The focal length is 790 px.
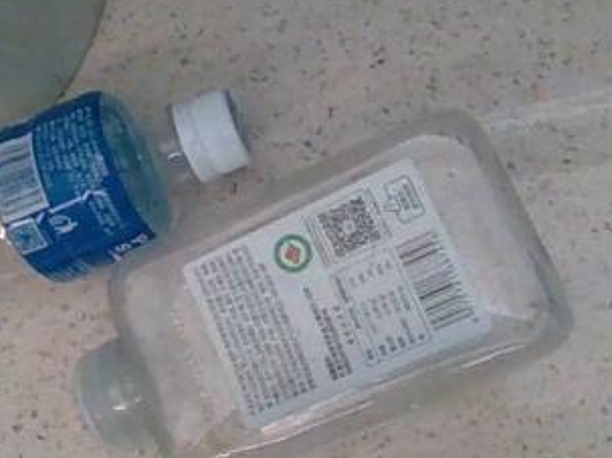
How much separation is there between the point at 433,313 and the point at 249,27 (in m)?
0.152

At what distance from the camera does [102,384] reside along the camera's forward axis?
266 millimetres

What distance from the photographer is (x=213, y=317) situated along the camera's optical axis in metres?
0.260

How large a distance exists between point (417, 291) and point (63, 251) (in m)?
0.124

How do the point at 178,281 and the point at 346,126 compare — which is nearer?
the point at 178,281

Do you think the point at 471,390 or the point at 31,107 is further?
the point at 31,107

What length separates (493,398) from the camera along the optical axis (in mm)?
290

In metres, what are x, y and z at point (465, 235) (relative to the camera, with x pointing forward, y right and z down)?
(0.248, 0.048, 0.002)

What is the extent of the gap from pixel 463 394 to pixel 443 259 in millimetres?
68

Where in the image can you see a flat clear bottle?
[334,295]

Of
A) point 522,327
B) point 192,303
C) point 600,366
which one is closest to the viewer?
point 522,327

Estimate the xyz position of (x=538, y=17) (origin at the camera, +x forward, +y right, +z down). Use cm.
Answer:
(31.0, 8.8, -8.1)

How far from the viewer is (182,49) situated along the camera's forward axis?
33.5 cm

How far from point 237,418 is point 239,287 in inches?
1.67

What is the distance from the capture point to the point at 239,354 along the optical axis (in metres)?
0.257

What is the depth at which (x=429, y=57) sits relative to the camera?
0.315 meters

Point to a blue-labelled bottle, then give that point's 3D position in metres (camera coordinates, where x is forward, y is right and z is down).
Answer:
(21, 208), at (0.268, -0.099, -0.007)

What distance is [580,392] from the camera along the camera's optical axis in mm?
285

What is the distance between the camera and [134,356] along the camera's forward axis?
0.262 m
